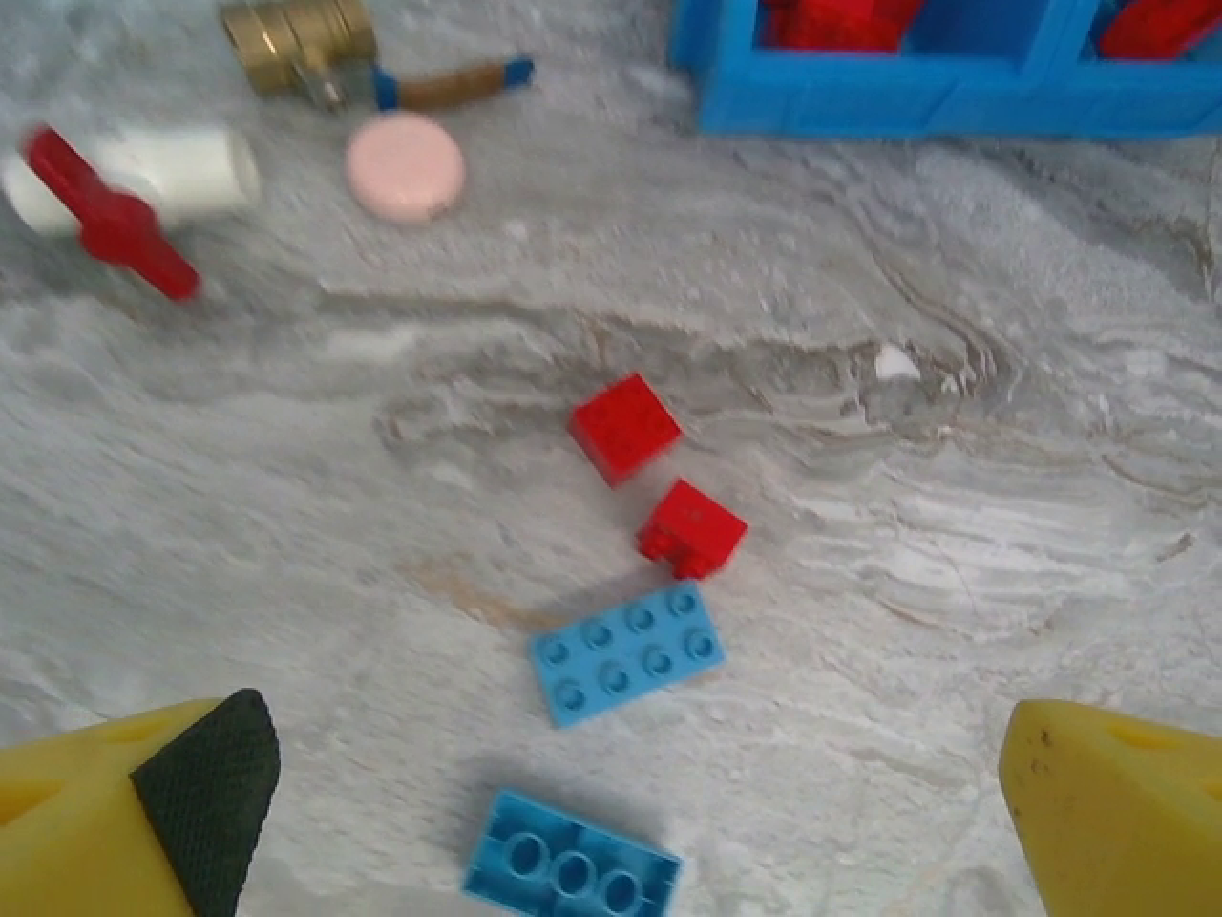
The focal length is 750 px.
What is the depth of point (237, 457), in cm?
28.0
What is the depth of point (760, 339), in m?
0.332
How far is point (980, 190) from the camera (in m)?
0.380
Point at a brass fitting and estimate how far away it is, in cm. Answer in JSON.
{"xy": [298, 42], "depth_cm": 30.9}
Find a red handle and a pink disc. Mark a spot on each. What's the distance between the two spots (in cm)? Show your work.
Red handle: pixel (119, 226), depth ≈ 25.6 cm
Pink disc: pixel (405, 167), depth ≈ 31.0 cm
Offset across the image ≈ 9.4 cm
Depth offset = 31.0 - 25.6 = 5.4 cm
Total distance = √(offset across the image² + depth offset²) = √(9.4² + 5.4²) = 10.8 cm
